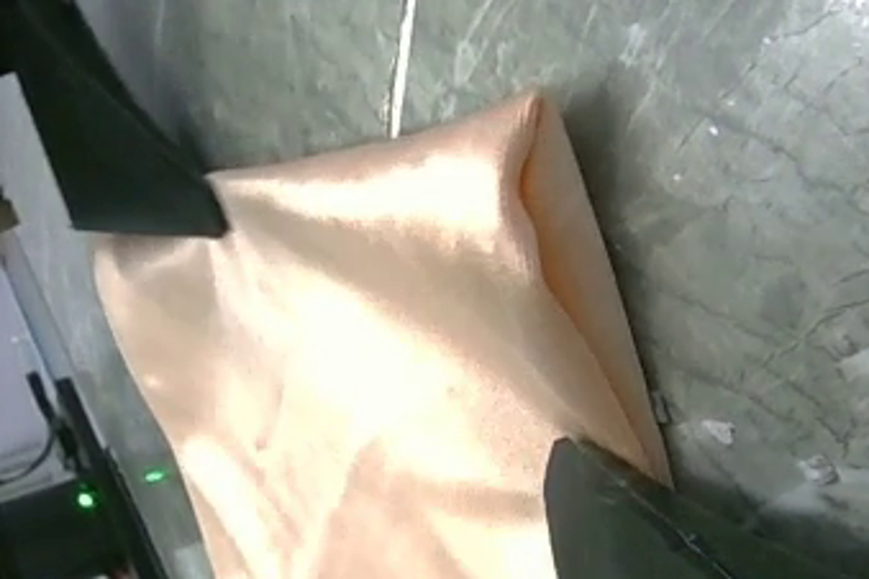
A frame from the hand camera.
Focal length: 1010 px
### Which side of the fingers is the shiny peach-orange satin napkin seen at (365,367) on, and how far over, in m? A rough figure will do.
right by 0.02 m

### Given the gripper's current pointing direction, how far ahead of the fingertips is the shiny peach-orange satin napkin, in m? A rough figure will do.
0.05 m

